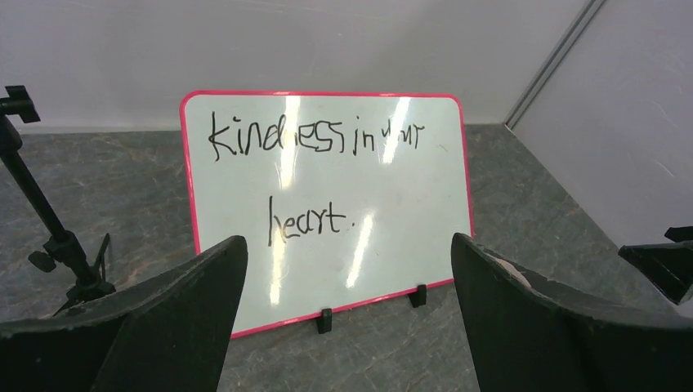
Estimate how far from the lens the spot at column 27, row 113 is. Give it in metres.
0.233 m

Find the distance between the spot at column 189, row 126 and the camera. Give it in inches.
16.1 in

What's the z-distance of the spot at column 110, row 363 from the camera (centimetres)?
6.4 cm

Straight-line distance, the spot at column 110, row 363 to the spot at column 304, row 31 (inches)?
26.0 in

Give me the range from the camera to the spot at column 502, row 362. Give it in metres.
0.098 m

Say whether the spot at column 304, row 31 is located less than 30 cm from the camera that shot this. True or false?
false

